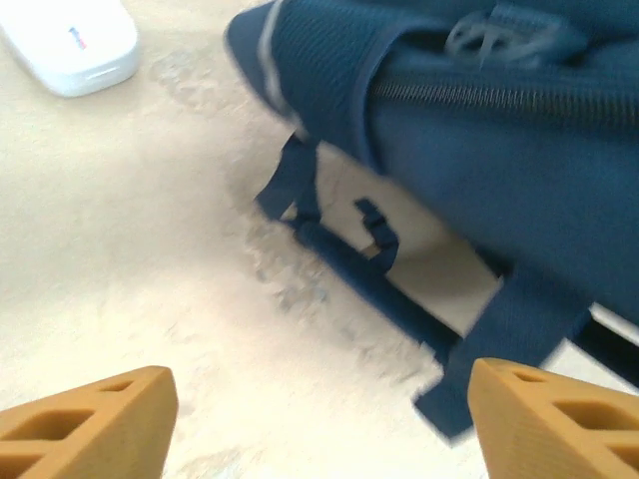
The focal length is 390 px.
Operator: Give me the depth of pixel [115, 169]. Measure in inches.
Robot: 13.0 inches
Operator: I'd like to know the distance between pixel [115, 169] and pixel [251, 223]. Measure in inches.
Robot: 4.8 inches
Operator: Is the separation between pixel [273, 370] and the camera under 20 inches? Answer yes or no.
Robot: yes
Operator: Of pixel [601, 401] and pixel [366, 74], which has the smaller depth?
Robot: pixel [601, 401]
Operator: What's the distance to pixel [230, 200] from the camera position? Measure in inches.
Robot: 13.9 inches
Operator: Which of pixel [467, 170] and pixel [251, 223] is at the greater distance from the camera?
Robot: pixel [251, 223]
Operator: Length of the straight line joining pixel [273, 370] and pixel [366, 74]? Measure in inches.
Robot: 9.2 inches
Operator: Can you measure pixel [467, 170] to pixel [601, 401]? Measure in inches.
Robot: 3.5 inches
